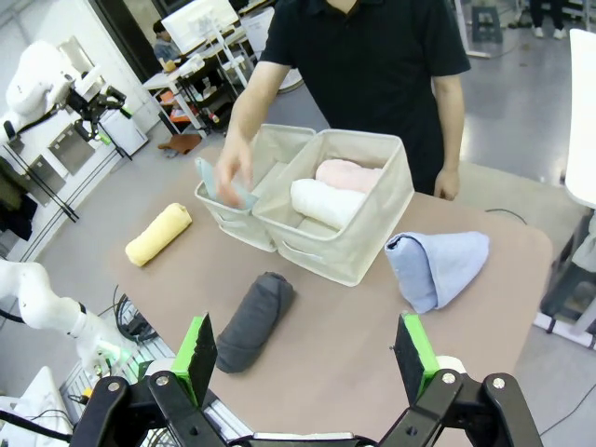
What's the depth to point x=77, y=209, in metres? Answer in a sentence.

The depth of point x=77, y=209 is 3.635 metres.

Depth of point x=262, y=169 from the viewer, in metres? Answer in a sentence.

The z-distance from the camera to point x=262, y=169 is 0.958 metres.

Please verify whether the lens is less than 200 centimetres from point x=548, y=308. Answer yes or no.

Yes.

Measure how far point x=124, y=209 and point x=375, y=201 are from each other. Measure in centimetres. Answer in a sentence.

Measured in 3D, the distance from point x=124, y=209 to point x=375, y=201 is 311.0 centimetres.

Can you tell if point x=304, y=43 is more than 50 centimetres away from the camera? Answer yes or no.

Yes.

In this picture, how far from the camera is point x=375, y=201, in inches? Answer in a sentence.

In camera coordinates, point x=375, y=201 has a depth of 23.7 inches.

